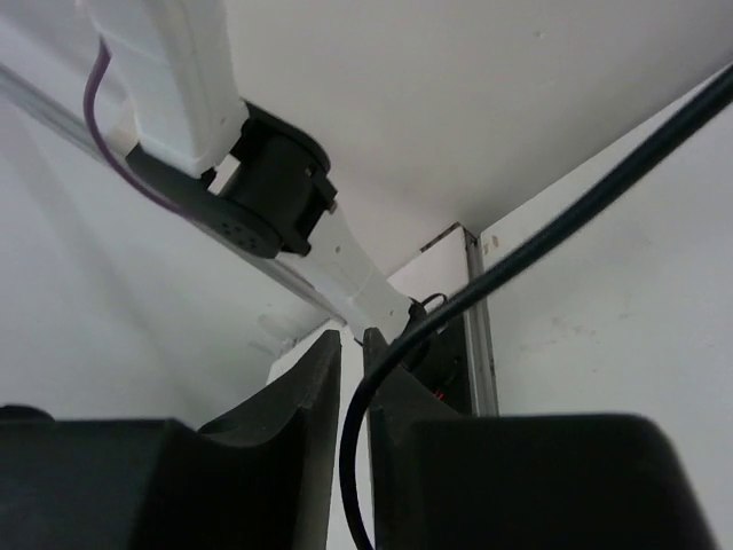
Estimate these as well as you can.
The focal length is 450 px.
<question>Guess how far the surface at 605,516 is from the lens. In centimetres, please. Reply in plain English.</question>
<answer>Its depth is about 2.9 centimetres.</answer>
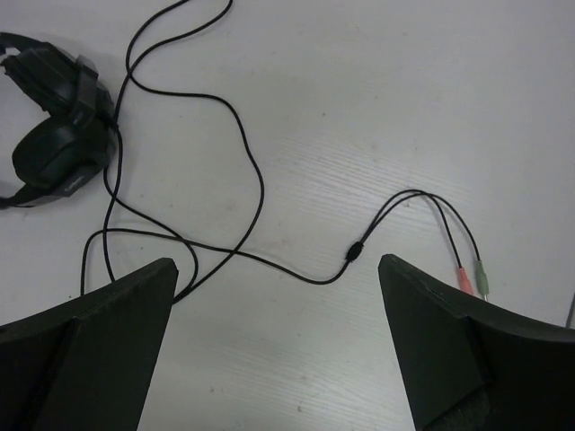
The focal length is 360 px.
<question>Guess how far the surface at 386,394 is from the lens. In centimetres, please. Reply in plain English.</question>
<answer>Its depth is about 34.2 centimetres.</answer>
